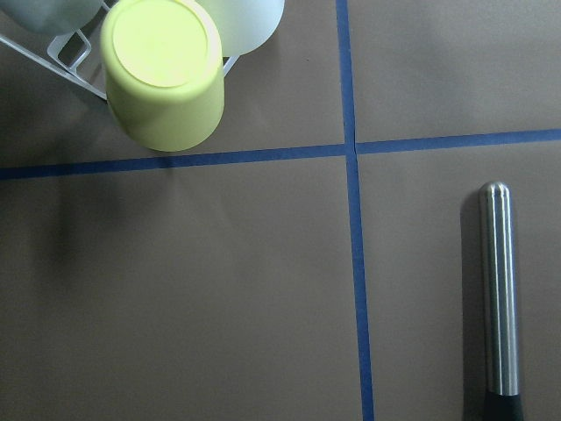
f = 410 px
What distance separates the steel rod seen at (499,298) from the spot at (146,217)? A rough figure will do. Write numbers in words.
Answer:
thirty centimetres
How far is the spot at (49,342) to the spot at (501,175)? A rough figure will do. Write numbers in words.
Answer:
forty-two centimetres
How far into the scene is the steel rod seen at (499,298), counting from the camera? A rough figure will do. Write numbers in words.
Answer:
thirty-four centimetres
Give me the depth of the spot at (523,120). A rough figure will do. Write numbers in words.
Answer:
thirty-five centimetres
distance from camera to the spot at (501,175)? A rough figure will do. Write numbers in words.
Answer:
thirty-five centimetres
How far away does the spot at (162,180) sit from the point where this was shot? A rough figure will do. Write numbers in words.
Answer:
thirty-five centimetres
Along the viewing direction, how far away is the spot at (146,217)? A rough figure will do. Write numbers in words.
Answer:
thirty-five centimetres
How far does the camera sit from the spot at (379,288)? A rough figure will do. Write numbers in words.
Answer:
thirty-five centimetres
